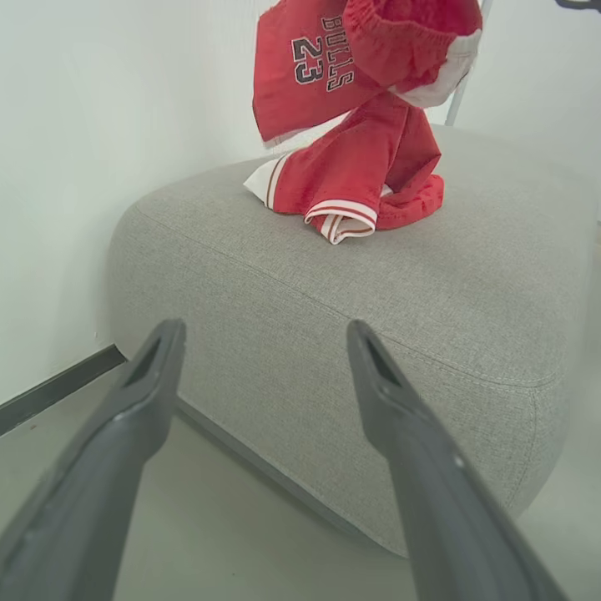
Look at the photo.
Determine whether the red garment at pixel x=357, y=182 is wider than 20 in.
no
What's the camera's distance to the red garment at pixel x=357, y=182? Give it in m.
~0.408 m
